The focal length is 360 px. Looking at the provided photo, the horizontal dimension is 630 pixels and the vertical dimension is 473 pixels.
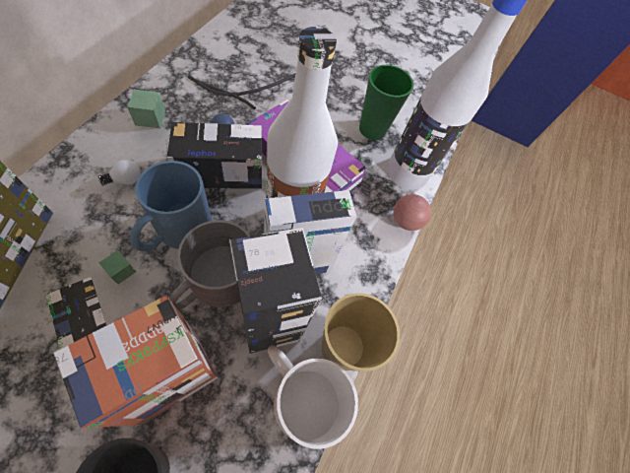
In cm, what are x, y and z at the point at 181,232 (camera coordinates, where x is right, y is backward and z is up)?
(-17.3, -46.2, 0.6)

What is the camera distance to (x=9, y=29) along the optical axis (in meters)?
0.599

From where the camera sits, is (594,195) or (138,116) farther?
(594,195)

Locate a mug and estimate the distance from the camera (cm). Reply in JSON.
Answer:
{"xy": [314, 401], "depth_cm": 43.7}

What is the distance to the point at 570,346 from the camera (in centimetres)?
128.1

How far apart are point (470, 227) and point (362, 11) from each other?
3.123 feet

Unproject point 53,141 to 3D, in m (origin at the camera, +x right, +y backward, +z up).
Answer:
(-0.568, -0.775, 0.206)

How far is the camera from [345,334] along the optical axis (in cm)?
47.9

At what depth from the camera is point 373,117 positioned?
23.60 inches

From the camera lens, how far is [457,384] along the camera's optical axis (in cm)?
116.7

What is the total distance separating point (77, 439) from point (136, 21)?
847mm

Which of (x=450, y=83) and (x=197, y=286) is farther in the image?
(x=450, y=83)

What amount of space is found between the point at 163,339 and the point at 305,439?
0.737 feet

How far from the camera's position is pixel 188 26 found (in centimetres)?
97.7

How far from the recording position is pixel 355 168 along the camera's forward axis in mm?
565

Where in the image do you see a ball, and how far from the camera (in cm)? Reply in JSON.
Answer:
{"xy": [411, 212], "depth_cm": 52.6}

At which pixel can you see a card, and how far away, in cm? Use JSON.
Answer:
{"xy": [75, 311], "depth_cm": 44.9}

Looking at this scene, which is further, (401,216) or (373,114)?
(373,114)

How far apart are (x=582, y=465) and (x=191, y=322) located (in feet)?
4.344

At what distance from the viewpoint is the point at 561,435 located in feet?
3.739
